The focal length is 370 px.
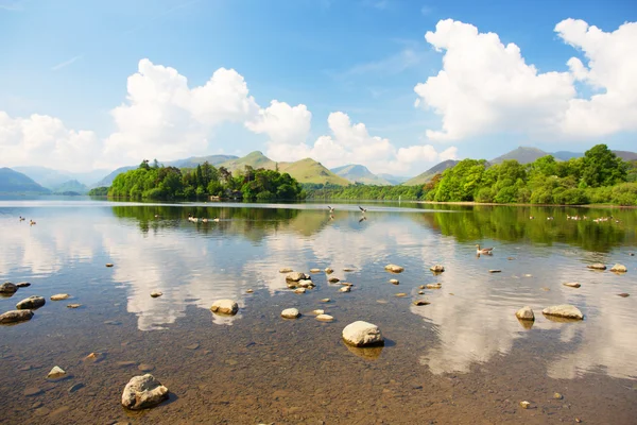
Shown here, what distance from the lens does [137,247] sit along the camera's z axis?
120 feet

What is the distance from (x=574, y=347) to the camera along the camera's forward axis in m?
13.7

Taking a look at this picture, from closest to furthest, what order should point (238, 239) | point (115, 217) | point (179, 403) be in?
point (179, 403), point (238, 239), point (115, 217)

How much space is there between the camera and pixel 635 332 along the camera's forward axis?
15.3 m

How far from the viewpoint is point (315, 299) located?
19531 mm

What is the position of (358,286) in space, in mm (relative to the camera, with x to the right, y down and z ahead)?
(2379, 4408, 22312)

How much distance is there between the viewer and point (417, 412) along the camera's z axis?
31.5 feet

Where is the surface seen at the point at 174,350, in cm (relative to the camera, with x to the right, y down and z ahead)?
(-506, 484, 1314)

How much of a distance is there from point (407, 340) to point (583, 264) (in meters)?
23.9

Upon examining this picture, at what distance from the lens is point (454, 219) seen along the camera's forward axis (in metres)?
78.1

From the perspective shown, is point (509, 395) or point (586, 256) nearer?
point (509, 395)

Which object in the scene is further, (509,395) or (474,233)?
(474,233)

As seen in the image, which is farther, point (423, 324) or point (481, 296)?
point (481, 296)

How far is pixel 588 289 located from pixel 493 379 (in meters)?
15.0

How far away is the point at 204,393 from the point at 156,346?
13.0ft

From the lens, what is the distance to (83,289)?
2108cm

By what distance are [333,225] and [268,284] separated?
40307 millimetres

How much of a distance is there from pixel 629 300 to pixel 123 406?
2370 cm

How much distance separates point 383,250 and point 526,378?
2512 centimetres

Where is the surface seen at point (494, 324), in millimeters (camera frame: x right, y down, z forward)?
(7535, 4803, 16016)

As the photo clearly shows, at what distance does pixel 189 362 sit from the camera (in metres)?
12.2

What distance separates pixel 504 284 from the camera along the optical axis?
76.3 feet

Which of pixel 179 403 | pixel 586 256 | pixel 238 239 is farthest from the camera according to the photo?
pixel 238 239
